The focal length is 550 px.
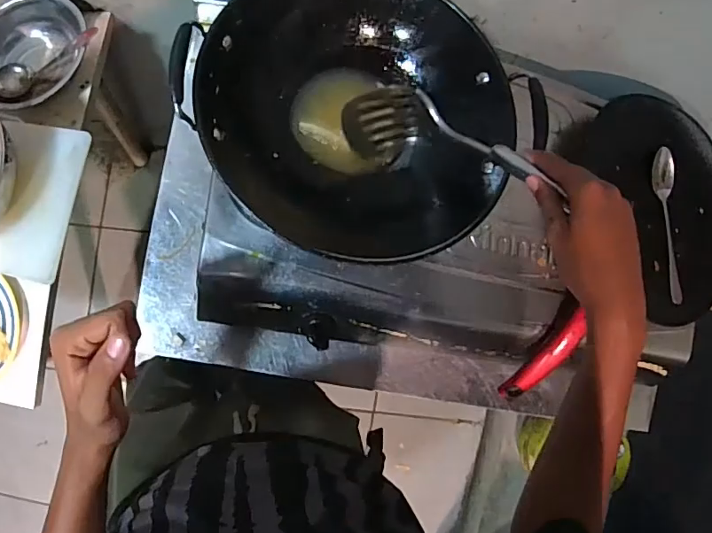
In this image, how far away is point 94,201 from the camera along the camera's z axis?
4.479 ft

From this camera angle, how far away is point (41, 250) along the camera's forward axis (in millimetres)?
578

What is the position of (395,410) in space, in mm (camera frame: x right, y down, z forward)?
(123, 411, 1544)

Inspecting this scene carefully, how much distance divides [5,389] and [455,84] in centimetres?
68.5

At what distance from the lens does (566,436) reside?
1.289 feet

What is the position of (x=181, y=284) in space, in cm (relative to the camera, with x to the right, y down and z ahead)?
(-22.1, 2.1, 67.0)

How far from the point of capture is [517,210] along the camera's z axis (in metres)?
0.640

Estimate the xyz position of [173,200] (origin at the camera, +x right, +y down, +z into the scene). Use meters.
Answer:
(-0.231, -0.088, 0.673)

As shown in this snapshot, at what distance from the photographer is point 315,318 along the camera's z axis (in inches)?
24.30

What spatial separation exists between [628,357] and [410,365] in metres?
0.395

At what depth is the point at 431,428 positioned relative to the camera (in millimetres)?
1530

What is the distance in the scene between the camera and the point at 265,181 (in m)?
0.502

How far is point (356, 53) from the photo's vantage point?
1.856ft

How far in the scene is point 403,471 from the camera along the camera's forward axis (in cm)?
147.1
